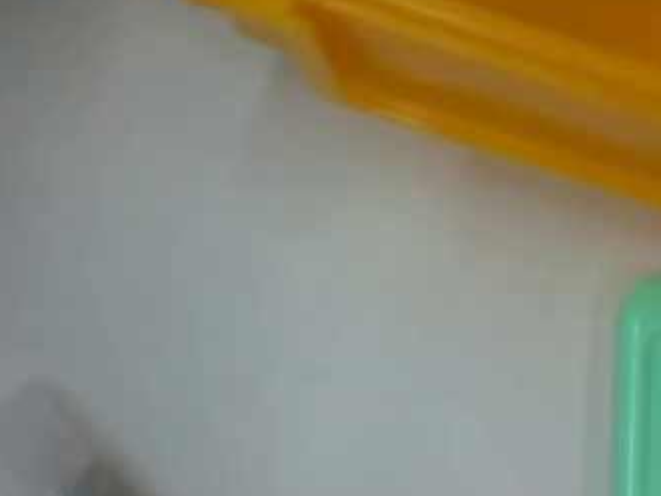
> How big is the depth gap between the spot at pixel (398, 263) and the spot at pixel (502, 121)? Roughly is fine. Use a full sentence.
How much farther the spot at pixel (398, 263) is than the spot at pixel (502, 121) from the camera: 0.03 m.
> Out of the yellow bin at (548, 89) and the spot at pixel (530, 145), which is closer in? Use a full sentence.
In this photo, of the yellow bin at (548, 89) and the spot at pixel (530, 145), the one closer to the camera is the yellow bin at (548, 89).
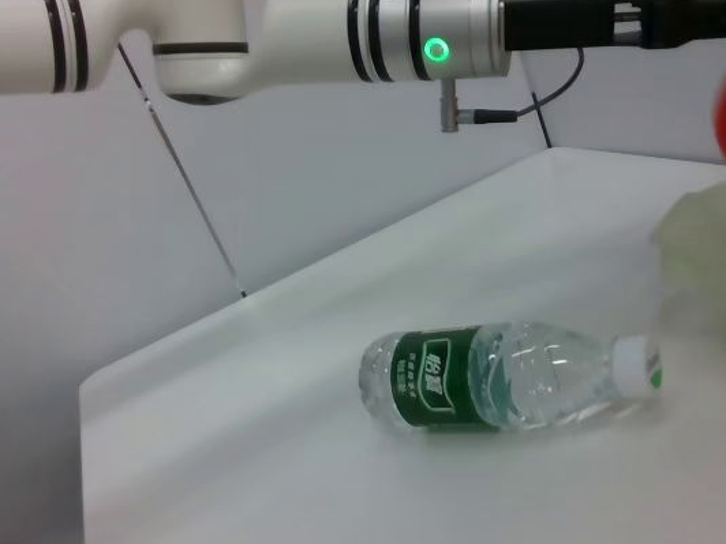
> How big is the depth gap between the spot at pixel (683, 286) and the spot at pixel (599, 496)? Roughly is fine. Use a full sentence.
How much farther the spot at pixel (683, 286) is than the spot at pixel (599, 496) from the camera: 0.08 m.
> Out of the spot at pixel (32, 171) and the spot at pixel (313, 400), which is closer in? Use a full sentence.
In this photo, of the spot at pixel (32, 171) and the spot at pixel (313, 400), the one closer to the camera is the spot at pixel (313, 400).
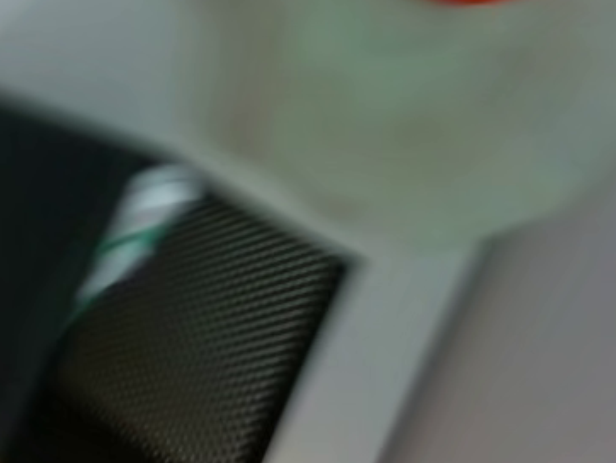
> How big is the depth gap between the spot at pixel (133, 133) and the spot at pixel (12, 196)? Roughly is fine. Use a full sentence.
How much farther the spot at pixel (133, 133) is than the spot at pixel (12, 196) from the camera: 0.09 m.
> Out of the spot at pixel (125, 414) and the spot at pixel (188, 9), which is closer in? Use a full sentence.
In this photo, of the spot at pixel (125, 414) and the spot at pixel (188, 9), the one closer to the camera is the spot at pixel (125, 414).
